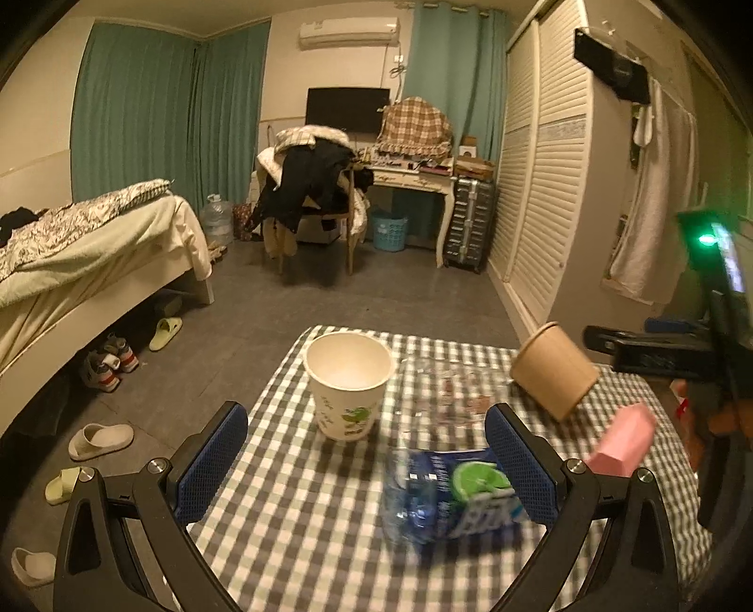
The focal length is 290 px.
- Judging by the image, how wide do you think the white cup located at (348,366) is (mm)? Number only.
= 62
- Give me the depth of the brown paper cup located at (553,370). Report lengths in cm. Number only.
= 25.5
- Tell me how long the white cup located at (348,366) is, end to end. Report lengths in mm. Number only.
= 95
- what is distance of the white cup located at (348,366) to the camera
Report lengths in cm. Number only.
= 24.2
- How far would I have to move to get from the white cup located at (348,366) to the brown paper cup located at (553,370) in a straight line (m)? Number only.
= 0.211
